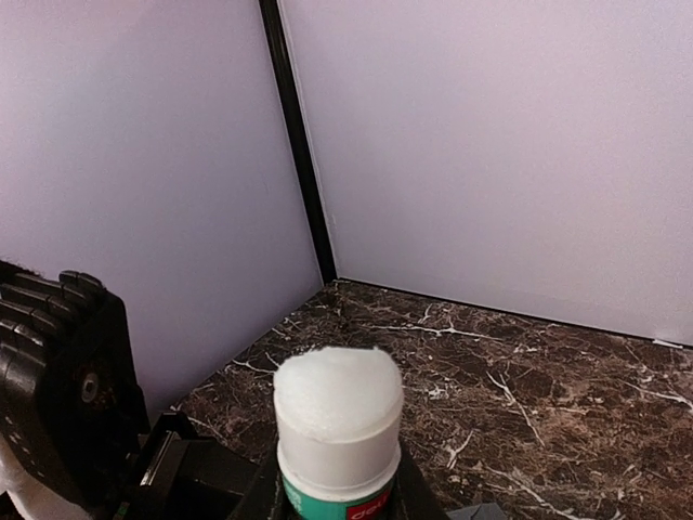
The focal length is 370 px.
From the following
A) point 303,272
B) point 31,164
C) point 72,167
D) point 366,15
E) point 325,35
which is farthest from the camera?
point 303,272

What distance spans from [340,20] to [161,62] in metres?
0.361

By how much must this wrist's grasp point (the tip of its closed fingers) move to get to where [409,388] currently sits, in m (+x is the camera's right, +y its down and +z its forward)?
(0.118, 0.153, 0.473)

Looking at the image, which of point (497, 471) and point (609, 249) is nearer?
point (497, 471)

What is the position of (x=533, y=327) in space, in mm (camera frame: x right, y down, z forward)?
(369, 125, 623)

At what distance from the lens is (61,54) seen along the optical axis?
41.5 centimetres

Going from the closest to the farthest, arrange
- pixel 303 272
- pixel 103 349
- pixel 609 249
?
pixel 103 349 < pixel 609 249 < pixel 303 272

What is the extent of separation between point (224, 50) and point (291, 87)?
7.35 inches

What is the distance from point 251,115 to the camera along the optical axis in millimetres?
748

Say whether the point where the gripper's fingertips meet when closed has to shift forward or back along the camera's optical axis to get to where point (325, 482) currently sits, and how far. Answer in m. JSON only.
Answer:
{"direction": "back", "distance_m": 0.039}

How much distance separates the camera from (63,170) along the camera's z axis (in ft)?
1.518

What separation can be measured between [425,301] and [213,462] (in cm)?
71.1

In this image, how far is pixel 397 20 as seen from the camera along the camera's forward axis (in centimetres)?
58.0

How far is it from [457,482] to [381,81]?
0.687 m

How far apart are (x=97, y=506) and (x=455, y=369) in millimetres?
591

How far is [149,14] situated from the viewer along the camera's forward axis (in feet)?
1.690

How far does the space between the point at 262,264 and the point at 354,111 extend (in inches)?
15.49

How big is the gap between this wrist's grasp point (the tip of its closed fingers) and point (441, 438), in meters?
0.445

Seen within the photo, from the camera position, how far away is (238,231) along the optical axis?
0.765 metres

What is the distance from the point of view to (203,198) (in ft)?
2.253

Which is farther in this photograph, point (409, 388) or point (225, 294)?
point (225, 294)

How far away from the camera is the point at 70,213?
0.483 m

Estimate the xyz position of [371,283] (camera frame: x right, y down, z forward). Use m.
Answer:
(0.090, 0.057, 0.936)

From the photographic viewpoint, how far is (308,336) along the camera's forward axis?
29.62 inches

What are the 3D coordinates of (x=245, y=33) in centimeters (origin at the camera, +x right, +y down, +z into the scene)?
(-19.9, -49.6, 69.0)

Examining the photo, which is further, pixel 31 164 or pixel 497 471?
pixel 31 164

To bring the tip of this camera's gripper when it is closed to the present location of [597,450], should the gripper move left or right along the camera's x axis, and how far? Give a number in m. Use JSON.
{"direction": "right", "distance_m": 0.348}
